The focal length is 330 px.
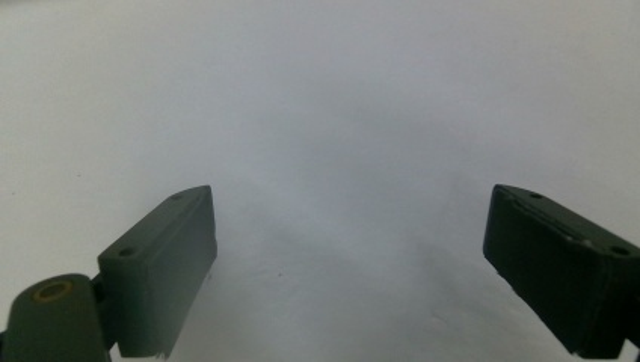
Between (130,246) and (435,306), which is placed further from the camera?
(435,306)

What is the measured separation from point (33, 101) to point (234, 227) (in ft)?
0.360

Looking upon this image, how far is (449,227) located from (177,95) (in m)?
0.132

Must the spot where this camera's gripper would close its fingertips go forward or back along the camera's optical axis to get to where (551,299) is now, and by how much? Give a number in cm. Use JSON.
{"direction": "back", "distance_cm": 4.0}

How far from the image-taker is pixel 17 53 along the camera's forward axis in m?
0.156

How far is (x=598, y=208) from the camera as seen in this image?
136mm

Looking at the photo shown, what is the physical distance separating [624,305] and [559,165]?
0.336ft

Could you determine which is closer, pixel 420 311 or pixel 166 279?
pixel 166 279

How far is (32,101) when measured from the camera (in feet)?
0.474

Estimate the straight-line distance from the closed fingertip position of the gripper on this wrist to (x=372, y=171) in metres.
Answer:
0.032

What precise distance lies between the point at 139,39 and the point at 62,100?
0.047 m

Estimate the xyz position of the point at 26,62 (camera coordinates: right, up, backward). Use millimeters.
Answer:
(-138, 56, -154)

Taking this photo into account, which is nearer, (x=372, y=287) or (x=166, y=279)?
(x=166, y=279)

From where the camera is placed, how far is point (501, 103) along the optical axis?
0.160 metres

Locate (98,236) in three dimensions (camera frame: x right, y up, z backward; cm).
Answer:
(-8.1, -2.0, -12.0)

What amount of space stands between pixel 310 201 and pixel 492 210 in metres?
0.066

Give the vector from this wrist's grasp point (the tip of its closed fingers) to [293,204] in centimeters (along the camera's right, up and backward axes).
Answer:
(-1.9, -0.3, -1.8)

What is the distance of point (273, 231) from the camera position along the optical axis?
12.5 cm

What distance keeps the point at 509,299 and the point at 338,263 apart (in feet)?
0.207

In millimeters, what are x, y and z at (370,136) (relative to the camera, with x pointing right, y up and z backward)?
(23, 20, -147)

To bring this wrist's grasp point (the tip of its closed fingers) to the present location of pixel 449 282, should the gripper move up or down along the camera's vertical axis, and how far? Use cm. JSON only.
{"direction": "down", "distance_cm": 3.1}

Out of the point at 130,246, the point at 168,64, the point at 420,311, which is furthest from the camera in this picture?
the point at 168,64

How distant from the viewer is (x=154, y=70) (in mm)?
157

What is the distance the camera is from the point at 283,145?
142 mm

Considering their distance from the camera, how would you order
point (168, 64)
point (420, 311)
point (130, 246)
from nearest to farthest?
1. point (130, 246)
2. point (420, 311)
3. point (168, 64)

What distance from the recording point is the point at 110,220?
12.3 cm

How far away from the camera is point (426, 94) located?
0.160 m
